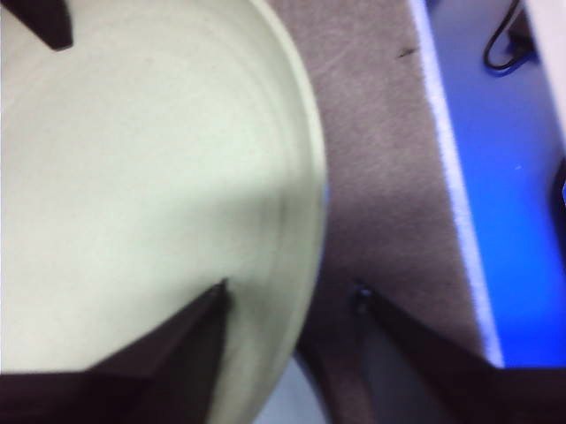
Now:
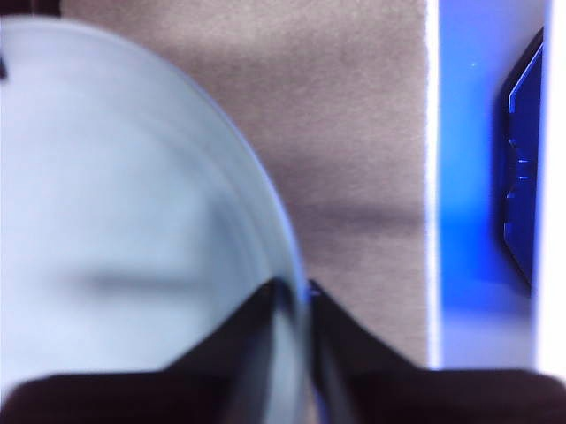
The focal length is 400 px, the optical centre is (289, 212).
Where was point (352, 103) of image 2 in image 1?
[366, 163]
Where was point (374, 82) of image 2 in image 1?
[384, 141]
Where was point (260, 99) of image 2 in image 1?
hidden
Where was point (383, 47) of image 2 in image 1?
[387, 110]
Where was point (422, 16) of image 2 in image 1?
[418, 78]
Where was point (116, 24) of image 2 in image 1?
hidden
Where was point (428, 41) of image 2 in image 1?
[428, 97]
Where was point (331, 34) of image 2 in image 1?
[340, 109]
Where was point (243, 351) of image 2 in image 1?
on the gripper
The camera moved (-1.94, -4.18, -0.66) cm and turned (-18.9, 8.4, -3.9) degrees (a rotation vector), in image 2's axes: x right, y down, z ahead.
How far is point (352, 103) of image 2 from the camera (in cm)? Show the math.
In image 1: (366, 163)
Lens distortion: small
Without the rotation = (366, 163) rotated by (18.9, -8.4, 3.9) degrees = (319, 24)
Shift in y = 24 - 103 = -79 px
Pixels from centre = 24 - 212 = -188 px
Depth = (focal length * move down - pixels from centre * move ahead) / shift = (400 * (-4.18) - (-188) * (-0.66)) / (-79) = (-1672 - 124.08) / (-79) = -1796.08 / (-79) = 22.7 cm
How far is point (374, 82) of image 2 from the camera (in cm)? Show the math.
In image 1: (384, 141)
Lens distortion: small
Without the rotation = (384, 141) rotated by (18.9, -8.4, 3.9) degrees = (341, 0)
Shift in y = 0 - 82 = -82 px
Pixels from centre = 0 - 212 = -212 px
Depth = (focal length * move down - pixels from centre * move ahead) / shift = (400 * (-4.18) - (-212) * (-0.66)) / (-82) = (-1672 - 139.92) / (-82) = -1811.92 / (-82) = 22.1 cm
